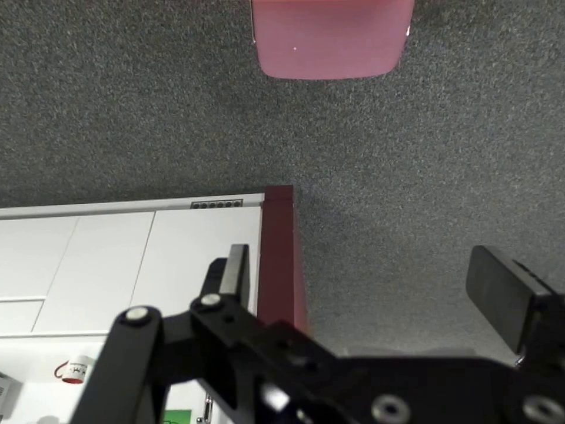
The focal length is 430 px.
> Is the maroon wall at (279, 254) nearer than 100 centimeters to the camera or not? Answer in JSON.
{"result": false}
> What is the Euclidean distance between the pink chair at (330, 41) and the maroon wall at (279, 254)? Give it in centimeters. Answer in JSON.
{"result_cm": 119}
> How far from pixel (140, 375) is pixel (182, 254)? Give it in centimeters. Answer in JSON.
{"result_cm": 216}
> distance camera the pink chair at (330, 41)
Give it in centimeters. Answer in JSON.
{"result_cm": 117}
